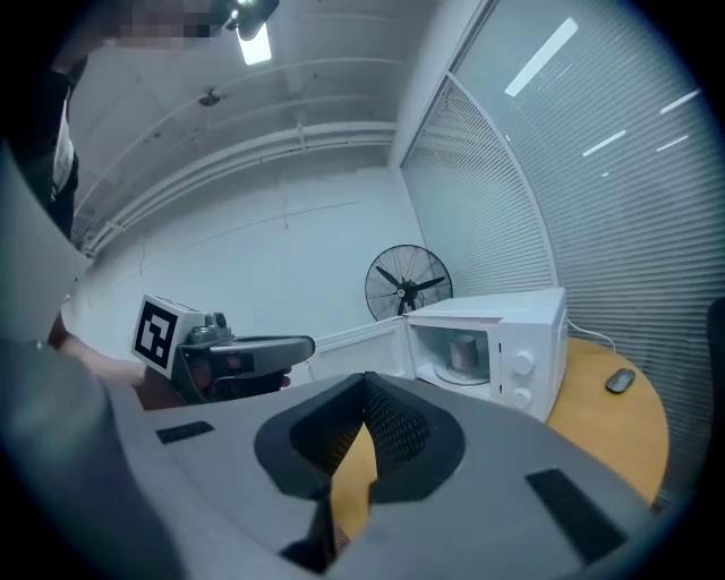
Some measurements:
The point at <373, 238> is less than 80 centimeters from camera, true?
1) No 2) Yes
1
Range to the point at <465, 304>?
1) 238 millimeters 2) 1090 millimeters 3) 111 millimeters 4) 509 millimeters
4
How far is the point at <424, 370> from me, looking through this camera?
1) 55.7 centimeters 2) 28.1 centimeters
1
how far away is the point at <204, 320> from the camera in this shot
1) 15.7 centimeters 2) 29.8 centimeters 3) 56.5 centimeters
1
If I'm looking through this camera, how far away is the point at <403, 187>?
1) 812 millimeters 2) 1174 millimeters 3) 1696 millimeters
3
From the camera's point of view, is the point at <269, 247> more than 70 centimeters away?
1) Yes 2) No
1
